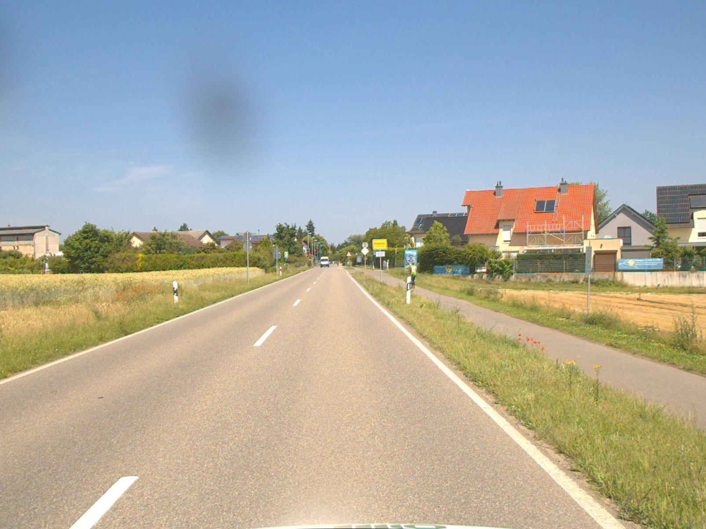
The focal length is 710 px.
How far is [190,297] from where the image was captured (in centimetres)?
2860

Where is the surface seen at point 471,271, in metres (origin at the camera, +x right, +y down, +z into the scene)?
(12.43, 0.73, 74.98)

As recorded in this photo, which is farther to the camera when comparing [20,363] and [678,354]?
[678,354]

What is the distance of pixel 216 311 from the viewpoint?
22.4 meters

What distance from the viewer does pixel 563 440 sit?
5964 mm

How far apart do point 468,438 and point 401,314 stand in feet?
44.1

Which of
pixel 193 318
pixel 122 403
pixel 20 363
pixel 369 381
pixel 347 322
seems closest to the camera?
pixel 122 403

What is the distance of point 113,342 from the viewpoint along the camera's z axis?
14.5 meters

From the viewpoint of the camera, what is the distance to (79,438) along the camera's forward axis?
6242 mm

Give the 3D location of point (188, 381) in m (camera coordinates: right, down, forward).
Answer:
(-2.12, 1.44, 9.17)

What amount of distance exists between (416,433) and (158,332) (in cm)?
1089

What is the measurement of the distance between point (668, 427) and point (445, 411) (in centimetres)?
210

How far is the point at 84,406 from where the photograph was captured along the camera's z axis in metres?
7.78

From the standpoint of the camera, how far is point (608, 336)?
17.6 metres

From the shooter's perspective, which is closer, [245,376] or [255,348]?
[245,376]

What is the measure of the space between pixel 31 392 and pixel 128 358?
9.98ft

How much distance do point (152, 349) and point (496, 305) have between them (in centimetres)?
1920

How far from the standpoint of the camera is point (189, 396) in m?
8.14

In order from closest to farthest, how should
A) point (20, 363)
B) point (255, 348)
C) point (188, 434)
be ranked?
point (188, 434) < point (20, 363) < point (255, 348)

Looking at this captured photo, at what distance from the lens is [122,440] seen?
6.21 meters

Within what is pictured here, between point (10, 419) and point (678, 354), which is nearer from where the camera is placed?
point (10, 419)

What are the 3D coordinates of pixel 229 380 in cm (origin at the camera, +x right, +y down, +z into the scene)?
(-157, 140, 907)

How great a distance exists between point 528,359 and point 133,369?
227 inches
